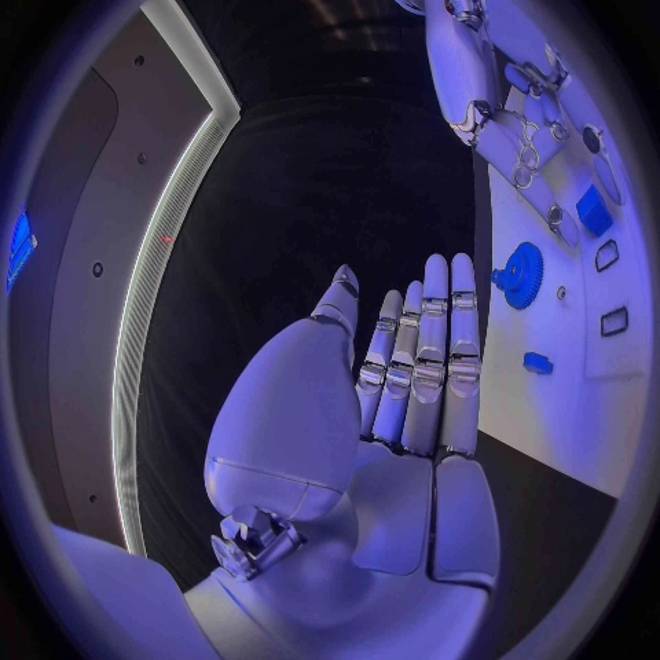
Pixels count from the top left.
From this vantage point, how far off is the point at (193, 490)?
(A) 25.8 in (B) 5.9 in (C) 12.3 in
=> (A) 25.8 in
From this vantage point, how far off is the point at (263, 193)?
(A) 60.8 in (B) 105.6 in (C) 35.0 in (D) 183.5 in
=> (C) 35.0 in
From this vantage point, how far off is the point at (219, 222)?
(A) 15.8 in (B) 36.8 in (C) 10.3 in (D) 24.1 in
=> (B) 36.8 in
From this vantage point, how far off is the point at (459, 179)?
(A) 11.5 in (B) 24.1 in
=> (B) 24.1 in
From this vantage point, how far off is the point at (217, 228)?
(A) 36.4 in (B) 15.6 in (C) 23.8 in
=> (A) 36.4 in
